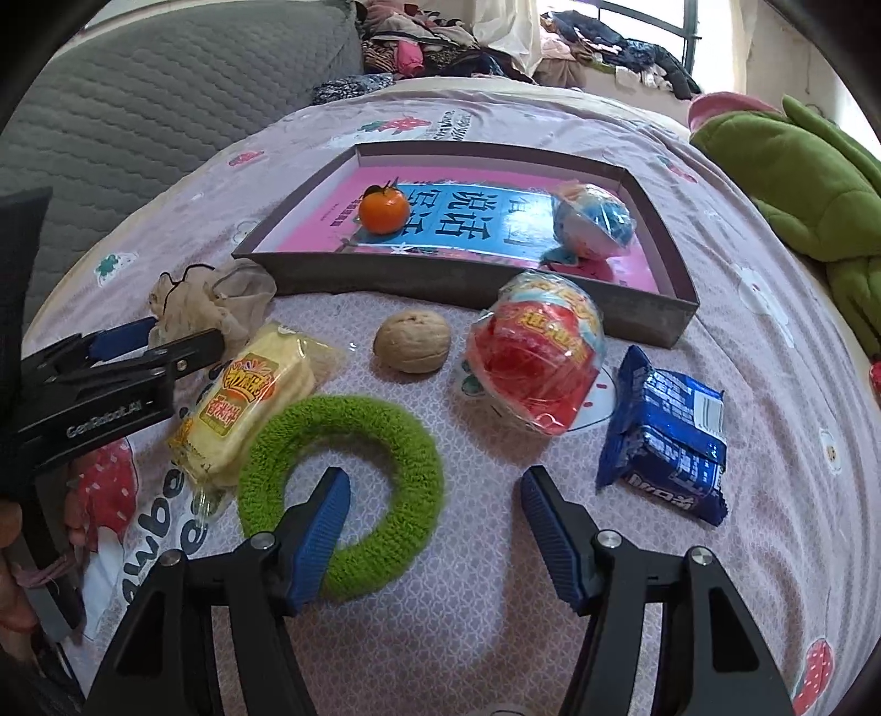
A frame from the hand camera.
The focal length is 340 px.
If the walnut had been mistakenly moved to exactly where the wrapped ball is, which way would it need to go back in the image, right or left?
left

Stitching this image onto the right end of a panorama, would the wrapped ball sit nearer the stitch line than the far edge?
no

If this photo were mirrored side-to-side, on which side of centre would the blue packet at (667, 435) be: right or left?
left

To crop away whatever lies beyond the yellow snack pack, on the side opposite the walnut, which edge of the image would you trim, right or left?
left

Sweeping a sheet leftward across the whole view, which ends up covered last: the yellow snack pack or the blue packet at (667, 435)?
the yellow snack pack

